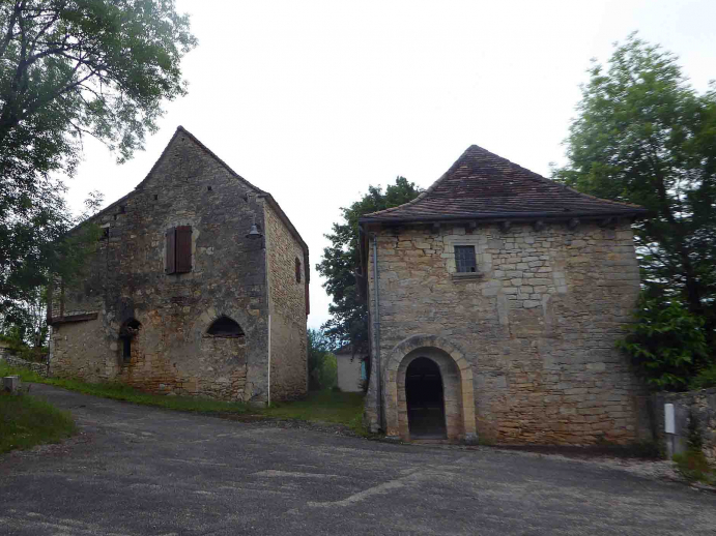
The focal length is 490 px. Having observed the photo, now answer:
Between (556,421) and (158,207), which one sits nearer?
(556,421)

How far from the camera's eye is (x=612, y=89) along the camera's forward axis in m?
15.5

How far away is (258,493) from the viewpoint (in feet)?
19.3

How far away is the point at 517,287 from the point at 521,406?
2.71m

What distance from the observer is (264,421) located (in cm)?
1226

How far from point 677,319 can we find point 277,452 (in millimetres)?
8553

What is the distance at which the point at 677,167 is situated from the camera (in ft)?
45.7

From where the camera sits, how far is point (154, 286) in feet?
52.9

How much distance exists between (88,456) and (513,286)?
9.15 m

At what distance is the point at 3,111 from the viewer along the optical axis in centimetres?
953

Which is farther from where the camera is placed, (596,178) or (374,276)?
(596,178)

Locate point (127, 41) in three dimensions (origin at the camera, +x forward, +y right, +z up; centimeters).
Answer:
(1065, -495, 486)

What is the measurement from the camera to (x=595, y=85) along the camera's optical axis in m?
16.0

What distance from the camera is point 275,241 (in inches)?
653

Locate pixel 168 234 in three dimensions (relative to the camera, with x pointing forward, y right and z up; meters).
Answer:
(16.24, -6.24, 1.10)

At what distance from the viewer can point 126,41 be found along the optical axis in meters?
10.6

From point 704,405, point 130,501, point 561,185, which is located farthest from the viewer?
point 561,185

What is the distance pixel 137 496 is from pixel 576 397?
9.13 meters

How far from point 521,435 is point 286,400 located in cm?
814

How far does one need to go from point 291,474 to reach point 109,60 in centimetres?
957

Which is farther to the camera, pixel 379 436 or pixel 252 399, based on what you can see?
pixel 252 399

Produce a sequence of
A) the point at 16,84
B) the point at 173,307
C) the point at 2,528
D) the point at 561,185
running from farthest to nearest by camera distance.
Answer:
the point at 173,307 > the point at 561,185 > the point at 16,84 > the point at 2,528

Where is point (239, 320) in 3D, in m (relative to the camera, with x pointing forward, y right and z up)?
(14.99, -3.59, -1.59)
